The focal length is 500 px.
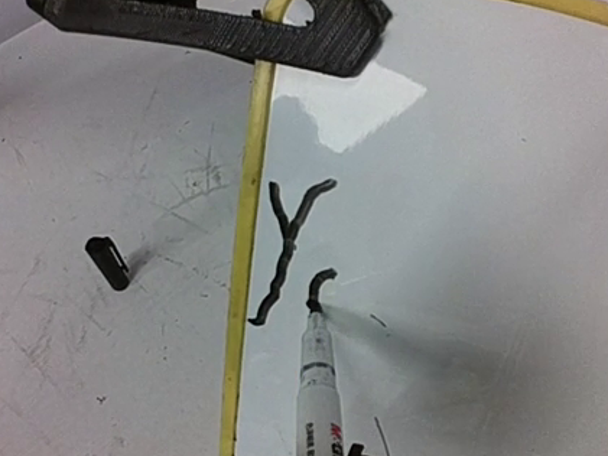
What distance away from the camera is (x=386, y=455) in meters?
0.141

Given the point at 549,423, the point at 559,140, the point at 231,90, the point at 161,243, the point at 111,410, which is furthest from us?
the point at 231,90

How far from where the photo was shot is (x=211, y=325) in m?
0.265

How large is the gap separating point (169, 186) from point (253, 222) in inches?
8.43

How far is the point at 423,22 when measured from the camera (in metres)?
0.101

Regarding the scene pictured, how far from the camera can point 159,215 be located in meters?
0.312

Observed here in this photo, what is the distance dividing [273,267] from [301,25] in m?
0.062

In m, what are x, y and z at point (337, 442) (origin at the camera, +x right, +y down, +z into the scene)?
(0.006, 0.040, 0.087)

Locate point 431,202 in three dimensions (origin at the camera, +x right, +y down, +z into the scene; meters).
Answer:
(0.029, -0.006, 0.113)

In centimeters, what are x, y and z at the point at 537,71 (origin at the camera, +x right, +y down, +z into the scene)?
(5.1, -3.4, 9.6)

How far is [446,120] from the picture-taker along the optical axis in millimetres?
106

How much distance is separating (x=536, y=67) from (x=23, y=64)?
0.498 m

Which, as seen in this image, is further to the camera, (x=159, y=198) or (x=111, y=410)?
(x=159, y=198)

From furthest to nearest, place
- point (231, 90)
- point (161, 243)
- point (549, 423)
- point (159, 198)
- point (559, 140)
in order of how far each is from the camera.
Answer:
point (231, 90)
point (159, 198)
point (161, 243)
point (549, 423)
point (559, 140)

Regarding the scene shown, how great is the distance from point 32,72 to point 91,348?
314mm

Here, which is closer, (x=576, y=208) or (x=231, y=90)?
(x=576, y=208)

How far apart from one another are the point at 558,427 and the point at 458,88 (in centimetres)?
9.6

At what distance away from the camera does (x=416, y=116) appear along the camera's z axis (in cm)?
10.8

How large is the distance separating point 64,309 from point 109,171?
11.0 centimetres

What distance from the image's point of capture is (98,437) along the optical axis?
22.8cm

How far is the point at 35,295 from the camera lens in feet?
0.913

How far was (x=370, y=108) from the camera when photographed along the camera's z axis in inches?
4.37

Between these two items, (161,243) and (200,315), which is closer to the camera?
(200,315)
